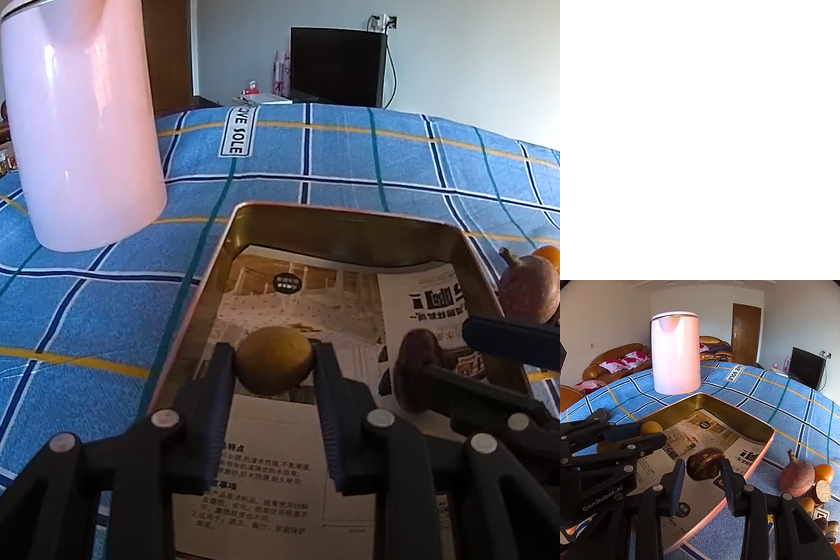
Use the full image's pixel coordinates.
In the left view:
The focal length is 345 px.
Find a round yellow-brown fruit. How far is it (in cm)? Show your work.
Pixel: (275, 360)
Edges: (235, 361), (312, 361)
Size in the image = 312 - 235 = 77 px
True size ~ 2.5 cm
Distance from the camera = focal length * true size / size in the image = 345 * 2.5 / 77 = 11.2 cm
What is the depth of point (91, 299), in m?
0.204
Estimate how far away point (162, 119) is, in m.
0.396
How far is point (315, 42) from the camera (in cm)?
163.6
